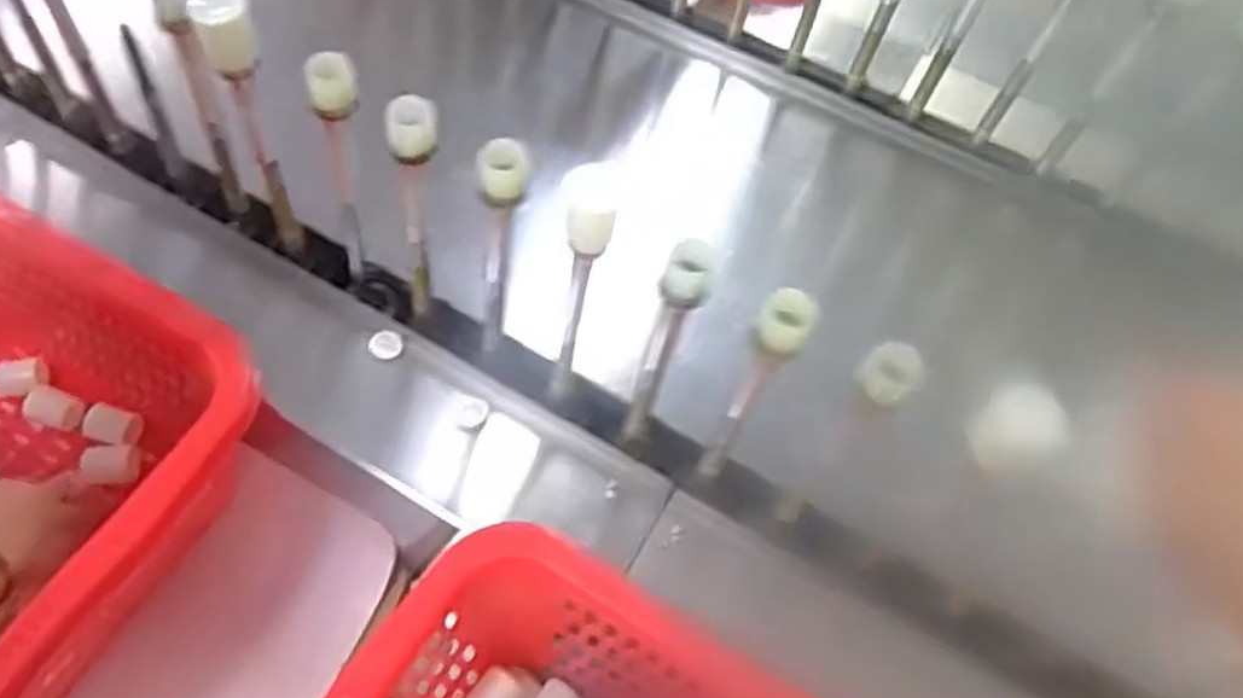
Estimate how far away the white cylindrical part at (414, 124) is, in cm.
46.4
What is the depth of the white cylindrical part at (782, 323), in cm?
41.6
